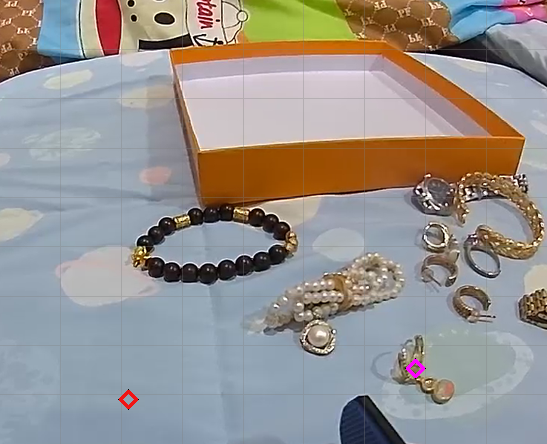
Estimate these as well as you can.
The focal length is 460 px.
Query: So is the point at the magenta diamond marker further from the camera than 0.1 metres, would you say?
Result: yep
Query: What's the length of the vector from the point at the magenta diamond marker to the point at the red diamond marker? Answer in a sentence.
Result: That's roughly 0.105 metres.
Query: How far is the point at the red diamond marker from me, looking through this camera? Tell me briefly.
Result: 0.143 metres.
